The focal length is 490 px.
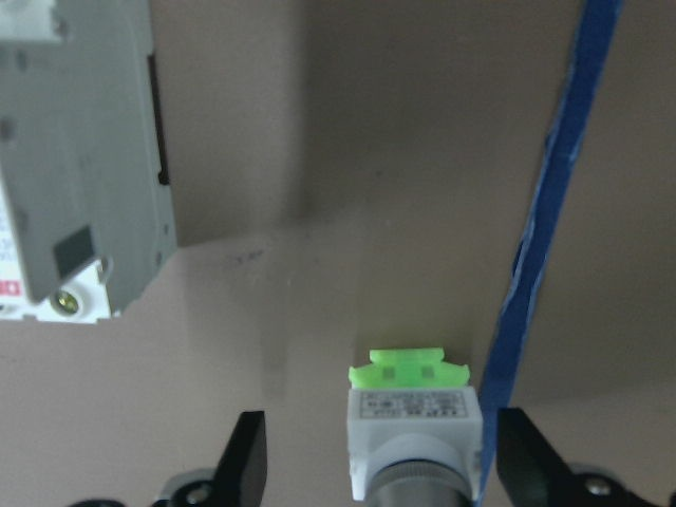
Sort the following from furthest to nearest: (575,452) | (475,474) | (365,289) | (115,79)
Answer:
1. (575,452)
2. (365,289)
3. (475,474)
4. (115,79)

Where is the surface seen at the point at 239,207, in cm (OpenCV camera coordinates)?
(-3.1, -1.3, 14.6)

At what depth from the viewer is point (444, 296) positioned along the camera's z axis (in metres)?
0.154

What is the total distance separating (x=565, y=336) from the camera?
15.7cm

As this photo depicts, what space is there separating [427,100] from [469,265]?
51mm

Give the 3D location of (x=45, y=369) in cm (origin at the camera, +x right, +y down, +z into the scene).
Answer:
(-10.6, 4.2, 17.3)

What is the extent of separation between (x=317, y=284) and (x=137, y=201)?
2.30 inches

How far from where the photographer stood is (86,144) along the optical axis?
101mm

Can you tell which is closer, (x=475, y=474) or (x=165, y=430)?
(x=475, y=474)

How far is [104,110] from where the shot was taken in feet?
0.354

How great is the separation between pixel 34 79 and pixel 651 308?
0.562 feet

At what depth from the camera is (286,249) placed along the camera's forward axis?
15.1 cm

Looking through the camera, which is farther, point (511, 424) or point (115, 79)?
point (511, 424)

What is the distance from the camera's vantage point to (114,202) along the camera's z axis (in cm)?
11.3

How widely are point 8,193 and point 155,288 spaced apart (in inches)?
3.24

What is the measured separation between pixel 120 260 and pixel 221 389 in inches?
2.88

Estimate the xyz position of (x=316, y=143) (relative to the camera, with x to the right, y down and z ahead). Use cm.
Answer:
(-0.8, -3.0, 13.8)

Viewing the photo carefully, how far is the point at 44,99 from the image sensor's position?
88mm

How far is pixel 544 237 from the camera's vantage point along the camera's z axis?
0.476 feet

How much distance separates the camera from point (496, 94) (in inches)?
5.14

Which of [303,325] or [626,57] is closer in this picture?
[626,57]

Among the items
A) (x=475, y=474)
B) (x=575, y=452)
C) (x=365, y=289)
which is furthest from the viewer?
(x=575, y=452)

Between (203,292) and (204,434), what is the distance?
0.060 m
